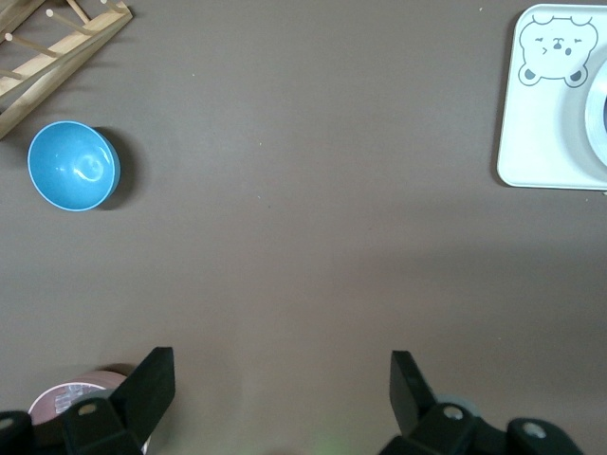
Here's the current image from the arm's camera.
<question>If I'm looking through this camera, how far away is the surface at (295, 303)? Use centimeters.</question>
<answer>63.5</answer>
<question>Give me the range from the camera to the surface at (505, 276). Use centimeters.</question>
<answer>61.7</answer>
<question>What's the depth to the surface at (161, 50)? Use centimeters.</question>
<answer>57.0</answer>
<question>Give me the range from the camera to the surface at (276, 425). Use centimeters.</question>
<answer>67.6</answer>
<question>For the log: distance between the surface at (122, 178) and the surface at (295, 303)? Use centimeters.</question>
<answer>35.7</answer>
